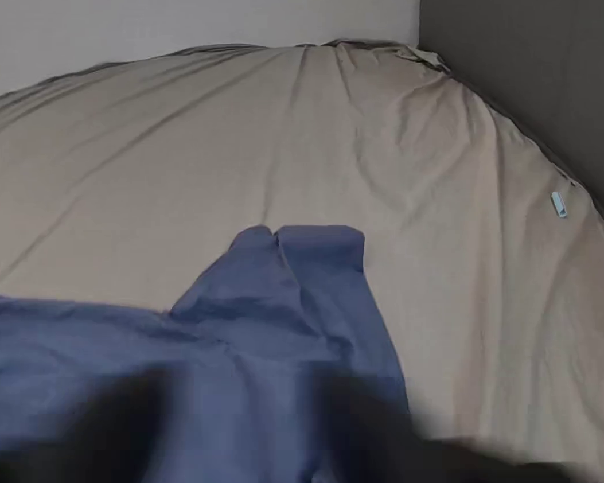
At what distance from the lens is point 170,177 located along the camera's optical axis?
0.463 meters

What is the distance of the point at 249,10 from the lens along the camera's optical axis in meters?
0.952

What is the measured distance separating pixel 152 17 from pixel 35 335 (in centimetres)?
116.0

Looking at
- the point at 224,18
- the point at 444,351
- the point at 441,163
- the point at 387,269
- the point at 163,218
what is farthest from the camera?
the point at 224,18

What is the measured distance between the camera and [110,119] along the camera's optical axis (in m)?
0.624

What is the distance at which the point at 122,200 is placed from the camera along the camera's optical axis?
42.3cm

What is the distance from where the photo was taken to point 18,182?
46.1cm

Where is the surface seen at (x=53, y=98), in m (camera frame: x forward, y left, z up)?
(0.780, 0.794, 0.474)

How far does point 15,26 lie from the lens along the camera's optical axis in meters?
0.743

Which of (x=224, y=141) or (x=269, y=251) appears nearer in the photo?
(x=269, y=251)

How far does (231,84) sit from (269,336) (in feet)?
2.279

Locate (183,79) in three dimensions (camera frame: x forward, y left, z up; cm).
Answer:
(79.4, 31.5, 45.6)

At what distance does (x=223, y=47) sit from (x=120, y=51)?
0.405m

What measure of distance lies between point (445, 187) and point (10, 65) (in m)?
1.613

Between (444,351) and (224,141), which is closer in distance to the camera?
(444,351)

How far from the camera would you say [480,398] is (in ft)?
0.825

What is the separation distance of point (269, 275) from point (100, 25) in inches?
48.20

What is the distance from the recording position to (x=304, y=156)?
504 millimetres

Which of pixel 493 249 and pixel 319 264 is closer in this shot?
pixel 319 264

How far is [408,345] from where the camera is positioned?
294 mm

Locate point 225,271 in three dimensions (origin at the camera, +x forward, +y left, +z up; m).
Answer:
(0.303, 0.072, -0.028)

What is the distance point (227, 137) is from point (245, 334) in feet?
1.309

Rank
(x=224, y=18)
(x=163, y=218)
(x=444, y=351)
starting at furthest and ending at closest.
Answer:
(x=224, y=18)
(x=163, y=218)
(x=444, y=351)
